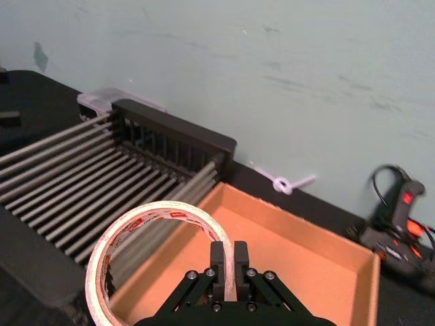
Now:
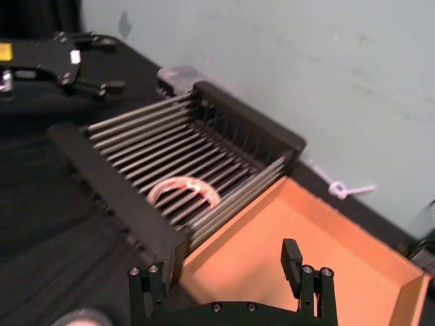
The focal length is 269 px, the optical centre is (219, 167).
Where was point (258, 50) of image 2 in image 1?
[175, 59]
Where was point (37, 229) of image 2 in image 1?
out of view
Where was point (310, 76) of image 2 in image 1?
[230, 76]
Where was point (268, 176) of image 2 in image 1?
[200, 185]
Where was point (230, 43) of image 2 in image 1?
[147, 57]
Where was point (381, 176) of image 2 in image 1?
[319, 164]
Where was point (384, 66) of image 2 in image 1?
[294, 53]
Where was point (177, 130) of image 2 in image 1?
[102, 156]
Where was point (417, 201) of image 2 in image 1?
[356, 181]
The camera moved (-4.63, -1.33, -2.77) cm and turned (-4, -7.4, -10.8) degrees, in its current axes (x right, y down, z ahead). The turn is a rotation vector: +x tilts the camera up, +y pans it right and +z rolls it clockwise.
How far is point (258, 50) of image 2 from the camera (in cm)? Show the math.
Match in image 1: (175, 59)
Lens distortion: small
With the camera's turn undone = (175, 59) rotated by (4, 7.4, 10.8) degrees = (232, 34)
Parallax in x = 232 − 258 = -26 px
Pixels from centre = 232 − 219 = 13 px
Depth = (focal length × move right − pixels from centre × move ahead) ÷ parallax = (269 × (-4.63) − 13 × (-2.77)) ÷ (-26) = (-1245.47 − (-36.01)) ÷ (-26) = -1209.46 ÷ (-26) = 46.5 cm
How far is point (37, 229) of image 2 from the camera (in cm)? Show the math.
Match in image 1: out of view, so can't triangulate
Depth by eye ≈ 30.4 cm
